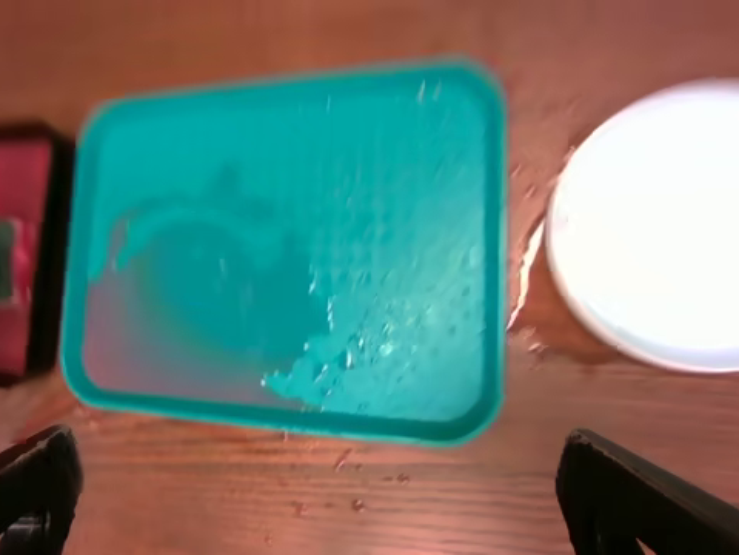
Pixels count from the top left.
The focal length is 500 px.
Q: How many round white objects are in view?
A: There is one round white object.
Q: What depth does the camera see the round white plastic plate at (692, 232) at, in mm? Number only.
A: 364
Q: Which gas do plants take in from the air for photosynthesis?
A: Carbon dioxide.
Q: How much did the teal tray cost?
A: Can't tell from the photo.
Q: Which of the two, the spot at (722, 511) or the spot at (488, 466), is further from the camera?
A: spot at (488, 466)
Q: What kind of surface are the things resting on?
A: They are on a brown wooden surface with some water on it.
